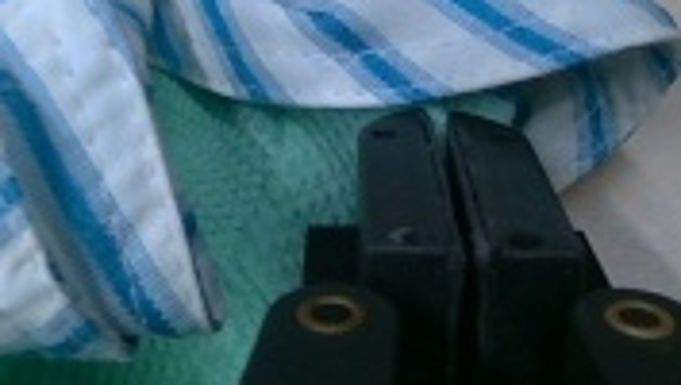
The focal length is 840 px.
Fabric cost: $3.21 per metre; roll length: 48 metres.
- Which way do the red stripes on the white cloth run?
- The stripes are blue, running diagonally.
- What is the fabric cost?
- The fabric costs $3.21 per metre.
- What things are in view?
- Striped cloth, green textured material, black gripper, pale surface.
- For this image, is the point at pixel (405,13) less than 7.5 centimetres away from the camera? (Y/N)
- N
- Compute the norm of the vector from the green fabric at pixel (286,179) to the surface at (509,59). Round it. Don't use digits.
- three centimetres
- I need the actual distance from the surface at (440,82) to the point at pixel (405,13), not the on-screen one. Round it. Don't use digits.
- one centimetre
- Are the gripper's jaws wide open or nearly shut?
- Nearly shut.
